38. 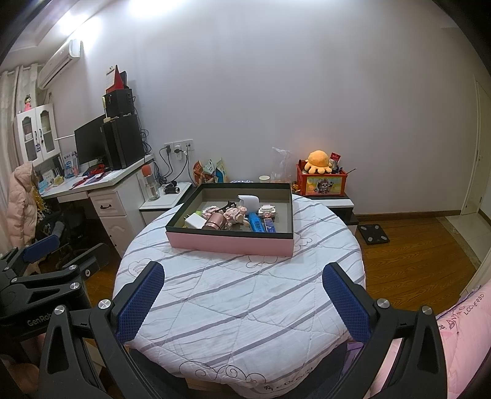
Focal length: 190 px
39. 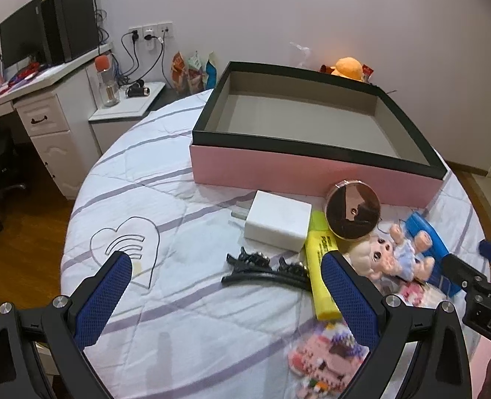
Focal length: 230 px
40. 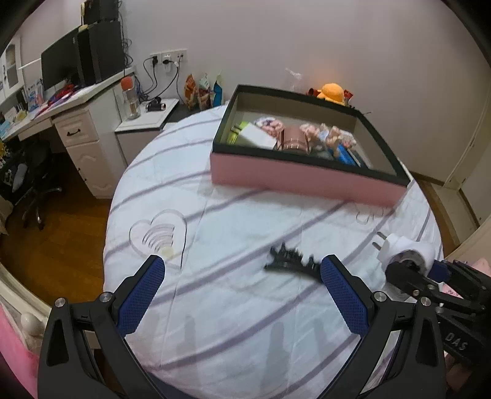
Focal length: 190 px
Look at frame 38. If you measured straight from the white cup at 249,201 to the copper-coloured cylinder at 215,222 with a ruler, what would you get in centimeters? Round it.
11 cm
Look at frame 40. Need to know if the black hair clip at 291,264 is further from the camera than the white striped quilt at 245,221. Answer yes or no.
no
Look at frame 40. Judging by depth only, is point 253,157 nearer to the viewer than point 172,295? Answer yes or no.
no
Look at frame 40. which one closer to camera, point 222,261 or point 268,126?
point 222,261
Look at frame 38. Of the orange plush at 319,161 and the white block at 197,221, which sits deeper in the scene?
the orange plush
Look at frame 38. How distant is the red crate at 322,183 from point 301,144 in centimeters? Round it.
33 cm
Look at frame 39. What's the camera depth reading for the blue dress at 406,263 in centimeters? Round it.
14 cm
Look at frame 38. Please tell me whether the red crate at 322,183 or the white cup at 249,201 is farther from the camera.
the red crate
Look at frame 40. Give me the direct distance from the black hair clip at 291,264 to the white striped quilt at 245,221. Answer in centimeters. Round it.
7 cm
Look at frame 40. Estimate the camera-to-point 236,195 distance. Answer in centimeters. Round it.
22 cm
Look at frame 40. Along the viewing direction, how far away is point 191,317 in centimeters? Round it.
13 cm
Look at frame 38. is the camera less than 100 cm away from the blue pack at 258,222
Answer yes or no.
yes
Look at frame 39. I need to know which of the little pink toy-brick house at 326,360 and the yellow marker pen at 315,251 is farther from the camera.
the yellow marker pen
